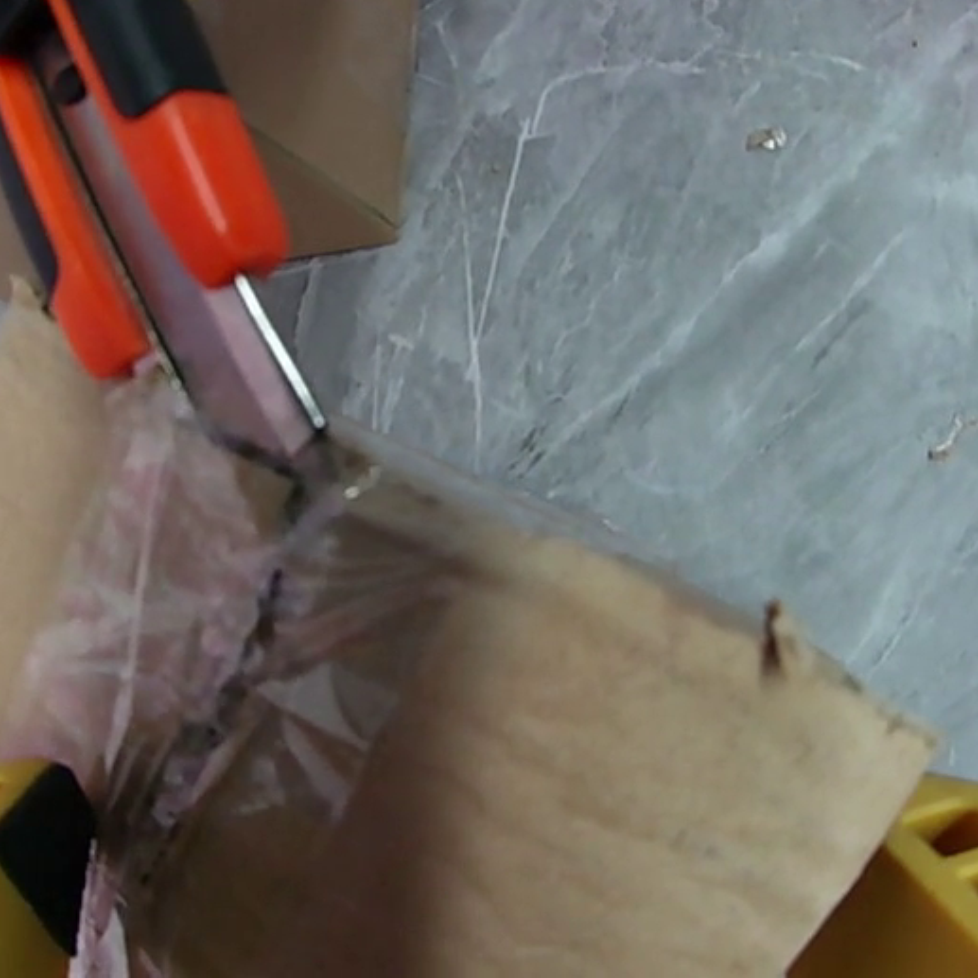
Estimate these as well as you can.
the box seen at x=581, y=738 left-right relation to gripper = Right.
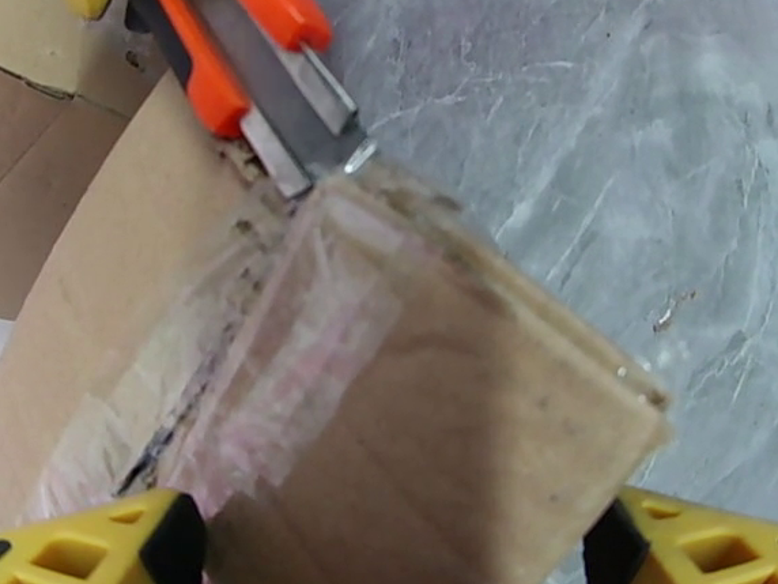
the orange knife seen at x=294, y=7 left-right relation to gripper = Left.
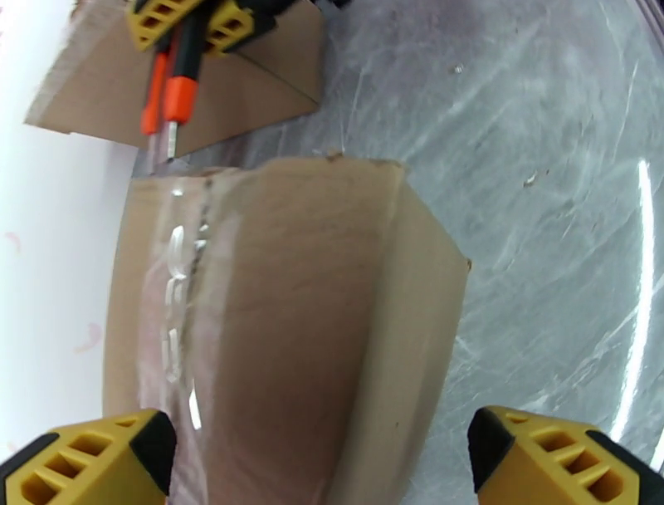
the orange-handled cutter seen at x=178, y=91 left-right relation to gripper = Left.
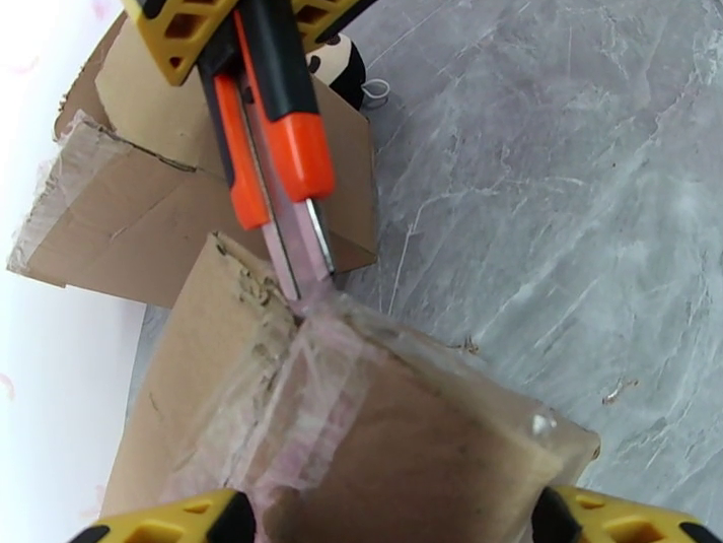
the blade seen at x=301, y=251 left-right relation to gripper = Left.
